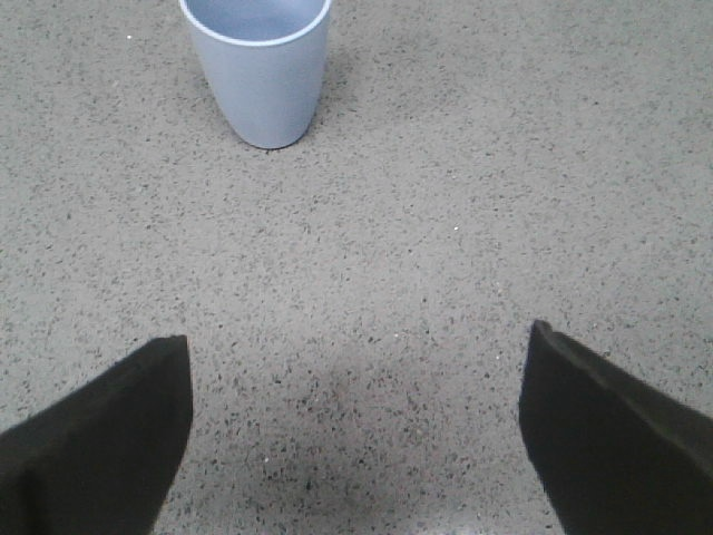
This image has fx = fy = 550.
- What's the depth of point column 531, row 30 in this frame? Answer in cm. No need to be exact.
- About 43 cm from the camera.
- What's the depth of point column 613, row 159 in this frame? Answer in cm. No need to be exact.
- About 38 cm from the camera.
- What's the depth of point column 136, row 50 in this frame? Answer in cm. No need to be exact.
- About 40 cm from the camera.
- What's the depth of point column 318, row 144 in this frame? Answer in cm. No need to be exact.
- About 37 cm from the camera.
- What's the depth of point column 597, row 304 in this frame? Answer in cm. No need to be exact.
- About 34 cm from the camera.
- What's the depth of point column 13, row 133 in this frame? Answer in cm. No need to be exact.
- About 36 cm from the camera.
